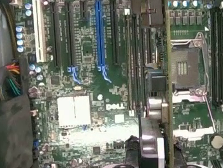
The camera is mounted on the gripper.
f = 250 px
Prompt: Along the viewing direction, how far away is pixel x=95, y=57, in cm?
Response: 36.3

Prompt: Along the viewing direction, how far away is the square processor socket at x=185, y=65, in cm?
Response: 35.9

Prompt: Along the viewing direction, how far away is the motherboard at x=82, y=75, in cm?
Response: 36.6

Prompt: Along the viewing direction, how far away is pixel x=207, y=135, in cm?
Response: 37.1

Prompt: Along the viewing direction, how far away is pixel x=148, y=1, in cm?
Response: 12.6

